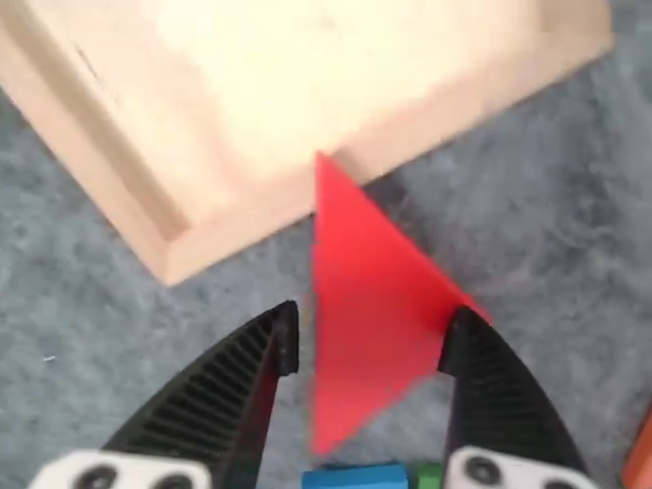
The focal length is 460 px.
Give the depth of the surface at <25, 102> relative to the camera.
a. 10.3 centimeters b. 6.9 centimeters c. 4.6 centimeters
a.
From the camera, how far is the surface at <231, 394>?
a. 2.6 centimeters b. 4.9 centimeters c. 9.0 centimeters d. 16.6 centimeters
c.
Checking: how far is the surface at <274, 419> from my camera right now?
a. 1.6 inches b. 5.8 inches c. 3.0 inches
b.
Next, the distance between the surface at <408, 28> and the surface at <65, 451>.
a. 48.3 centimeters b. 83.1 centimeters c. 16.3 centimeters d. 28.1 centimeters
c.
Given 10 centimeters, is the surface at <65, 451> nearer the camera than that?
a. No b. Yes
a.
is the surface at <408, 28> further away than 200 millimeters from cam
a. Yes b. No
b.
